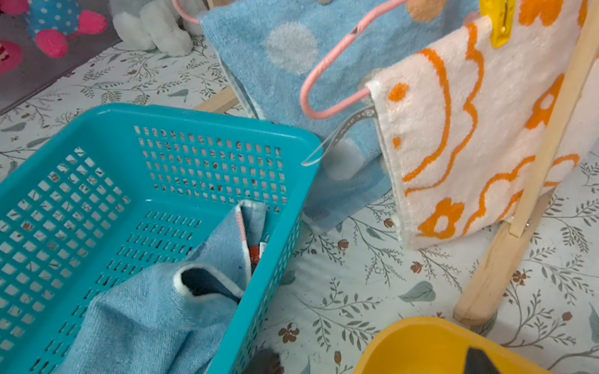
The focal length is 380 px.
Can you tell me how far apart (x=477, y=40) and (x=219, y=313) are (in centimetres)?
26.1

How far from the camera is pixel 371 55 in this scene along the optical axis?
32.5cm

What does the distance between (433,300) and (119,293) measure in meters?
0.25

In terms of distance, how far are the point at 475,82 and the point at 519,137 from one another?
10.1 cm

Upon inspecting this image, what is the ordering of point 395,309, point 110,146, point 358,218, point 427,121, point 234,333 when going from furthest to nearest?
point 110,146, point 358,218, point 395,309, point 234,333, point 427,121

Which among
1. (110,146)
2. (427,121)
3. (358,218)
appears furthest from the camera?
(110,146)

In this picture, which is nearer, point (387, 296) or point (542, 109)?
point (542, 109)

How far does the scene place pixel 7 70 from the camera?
2.179 ft

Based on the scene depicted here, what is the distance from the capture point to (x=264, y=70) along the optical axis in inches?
12.97

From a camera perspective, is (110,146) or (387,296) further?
(110,146)

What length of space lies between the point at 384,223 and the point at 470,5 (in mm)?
220

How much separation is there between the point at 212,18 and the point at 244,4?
0.084 ft

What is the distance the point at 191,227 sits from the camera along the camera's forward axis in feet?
1.47

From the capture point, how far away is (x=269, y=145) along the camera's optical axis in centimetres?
37.2

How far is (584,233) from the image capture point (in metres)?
0.34

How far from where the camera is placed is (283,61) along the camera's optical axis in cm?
32.4

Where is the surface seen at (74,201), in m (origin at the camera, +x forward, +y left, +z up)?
(0.418, 0.212, -0.010)

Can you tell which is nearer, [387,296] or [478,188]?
[478,188]

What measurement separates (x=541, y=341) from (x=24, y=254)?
1.483 feet

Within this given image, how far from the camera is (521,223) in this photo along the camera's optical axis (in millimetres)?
331

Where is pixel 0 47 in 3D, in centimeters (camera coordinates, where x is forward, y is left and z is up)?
(63.9, 43.0, 19.6)

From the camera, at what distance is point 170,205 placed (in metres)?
0.47

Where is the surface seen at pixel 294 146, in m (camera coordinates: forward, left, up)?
(0.358, 0.001, 0.036)
